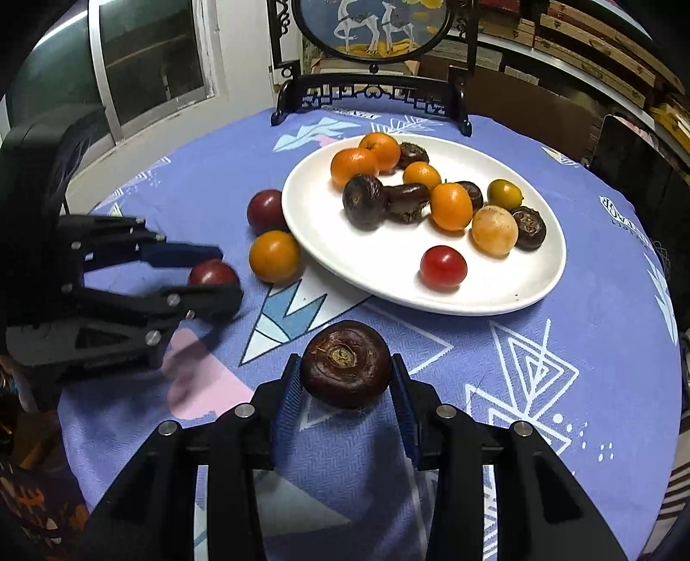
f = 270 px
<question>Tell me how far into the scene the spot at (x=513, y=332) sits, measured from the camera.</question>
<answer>That's 15.8 cm.</answer>
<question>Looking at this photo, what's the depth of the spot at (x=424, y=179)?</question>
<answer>Roughly 21.5 cm.</answer>
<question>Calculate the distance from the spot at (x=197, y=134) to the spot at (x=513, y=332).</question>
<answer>About 146.2 cm.</answer>
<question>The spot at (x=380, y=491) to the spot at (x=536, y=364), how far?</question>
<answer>Best guess: 12.9 cm.</answer>
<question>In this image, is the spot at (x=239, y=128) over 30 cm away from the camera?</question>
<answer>yes</answer>
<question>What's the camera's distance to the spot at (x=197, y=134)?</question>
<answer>The camera is 99.8 cm from the spot at (x=197, y=134).</answer>
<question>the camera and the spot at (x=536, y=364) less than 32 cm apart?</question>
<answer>yes</answer>
